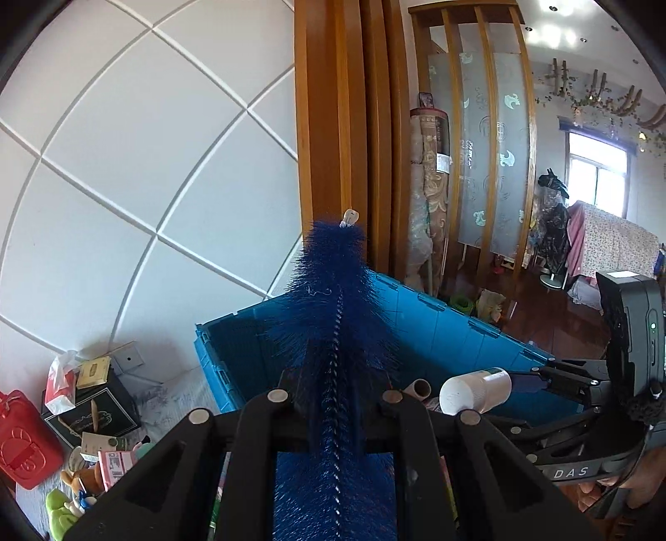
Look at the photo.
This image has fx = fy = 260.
(1) Depth estimate for the point at [192, 85], please. In millimetres, please. No need to be exact.
Solution: Roughly 439 mm
(2) Distance of the point at [457, 112] from the lens (millimetres)? No need to be exact.
Solution: Roughly 1018 mm
(3) Give me the range from the camera to the point at [120, 268]. In millimetres, please. No need to be exact.
Solution: Roughly 483 mm
